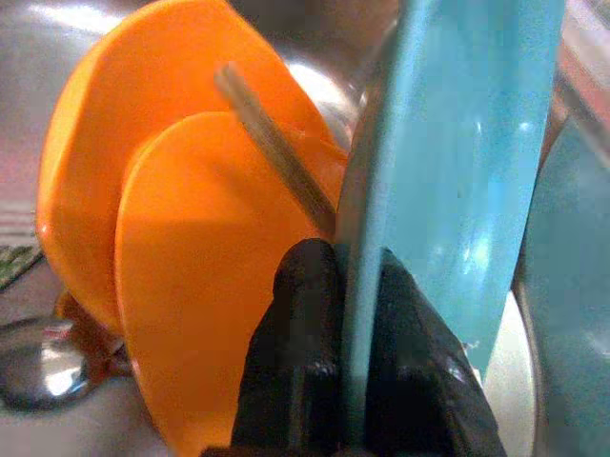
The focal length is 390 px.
- I'm trying to figure out if the point at [152, 180] or the point at [361, 347] is closer to the camera. Which?
- the point at [361, 347]
- how far is the orange dishes at [181, 277] from the point at [233, 107] in real life
(in cm) Round it.
- 10 centimetres
- what is distance of the orange dishes at [181, 277] to the camera
(in cm) Round it.
- 17 centimetres
- I need to know: is the point at [475, 217] nearer the camera than the point at [326, 257] is? (yes/no)
- no
- What's the z-distance of the point at [233, 107] from the camera? (in cm) Round it.
- 22 centimetres
